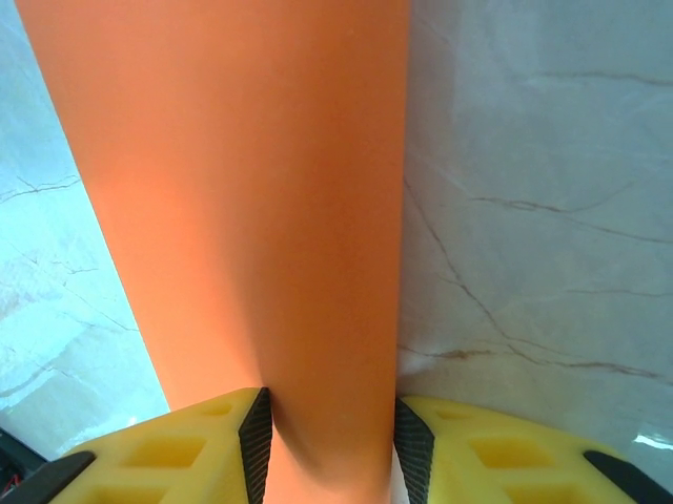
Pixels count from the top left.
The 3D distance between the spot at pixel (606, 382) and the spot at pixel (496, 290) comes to 0.8 in.
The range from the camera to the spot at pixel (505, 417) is 2.9 in.
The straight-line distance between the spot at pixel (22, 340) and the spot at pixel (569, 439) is 8.8 in.
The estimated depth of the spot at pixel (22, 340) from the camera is 7.6 in.
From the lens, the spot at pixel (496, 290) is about 2.4 in away.
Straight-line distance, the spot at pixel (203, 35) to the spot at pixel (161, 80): 0.6 in.
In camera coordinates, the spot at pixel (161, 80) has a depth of 2.8 in.
